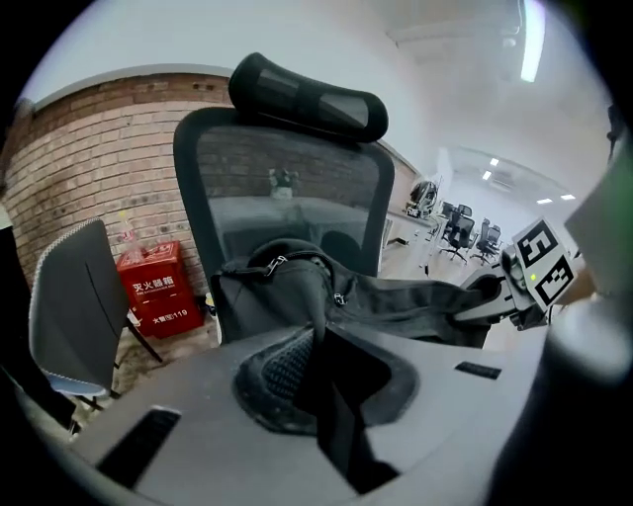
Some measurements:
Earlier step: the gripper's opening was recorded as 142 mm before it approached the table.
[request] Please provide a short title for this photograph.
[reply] Dark bag beside a mesh office chair
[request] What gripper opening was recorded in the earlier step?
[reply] 142 mm
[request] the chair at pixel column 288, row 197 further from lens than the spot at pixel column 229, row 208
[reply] Yes
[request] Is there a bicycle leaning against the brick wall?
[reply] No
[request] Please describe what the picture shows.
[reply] A wide-angle indoor view shows a dark zippered bag on a grey table in front of a black mesh office chair, with a gripper bearing black-and-white markers at the right and a brick wall and red box in the background.
